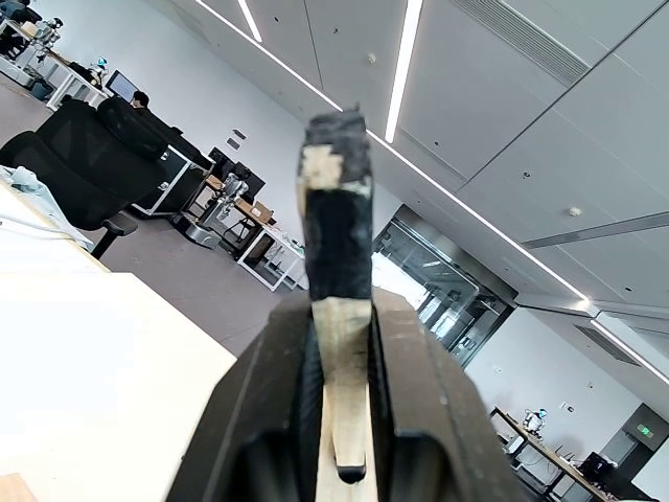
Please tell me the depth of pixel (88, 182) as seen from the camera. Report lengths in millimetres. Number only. 1356
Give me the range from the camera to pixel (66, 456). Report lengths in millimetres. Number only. 302
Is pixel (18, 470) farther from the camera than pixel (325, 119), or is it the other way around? pixel (18, 470)
